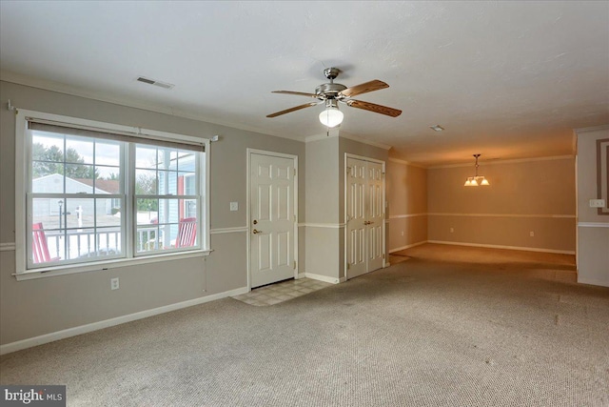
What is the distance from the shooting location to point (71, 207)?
3037mm

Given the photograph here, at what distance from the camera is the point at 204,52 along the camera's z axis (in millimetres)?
2320

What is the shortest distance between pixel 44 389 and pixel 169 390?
2.81ft

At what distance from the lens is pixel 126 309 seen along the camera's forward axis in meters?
3.33

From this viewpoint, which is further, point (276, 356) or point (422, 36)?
point (276, 356)

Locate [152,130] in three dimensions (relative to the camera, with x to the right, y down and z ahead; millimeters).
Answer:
(-1732, -836, 3533)

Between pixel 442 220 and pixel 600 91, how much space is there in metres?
6.44

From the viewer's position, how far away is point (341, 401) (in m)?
1.98

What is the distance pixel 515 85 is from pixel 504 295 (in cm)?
276

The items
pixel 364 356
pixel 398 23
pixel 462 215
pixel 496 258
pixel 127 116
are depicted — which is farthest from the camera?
pixel 462 215

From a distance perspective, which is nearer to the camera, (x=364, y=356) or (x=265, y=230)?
(x=364, y=356)

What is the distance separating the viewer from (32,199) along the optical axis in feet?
9.26

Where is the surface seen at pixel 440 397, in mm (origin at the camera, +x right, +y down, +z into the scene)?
(879, 1258, 2006)

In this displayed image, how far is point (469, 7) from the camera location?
177 centimetres

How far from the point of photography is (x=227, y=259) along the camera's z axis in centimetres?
424

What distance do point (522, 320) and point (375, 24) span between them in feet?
10.8

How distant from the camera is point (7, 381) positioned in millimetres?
2217

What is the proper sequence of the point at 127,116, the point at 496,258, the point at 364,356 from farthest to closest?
the point at 496,258 → the point at 127,116 → the point at 364,356

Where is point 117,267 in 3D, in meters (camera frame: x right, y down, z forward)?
(-1.97, 0.67, 3.27)

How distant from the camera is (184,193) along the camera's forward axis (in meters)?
3.87

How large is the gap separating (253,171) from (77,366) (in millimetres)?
2945

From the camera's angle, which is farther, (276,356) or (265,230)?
(265,230)

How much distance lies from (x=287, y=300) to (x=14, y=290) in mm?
2715
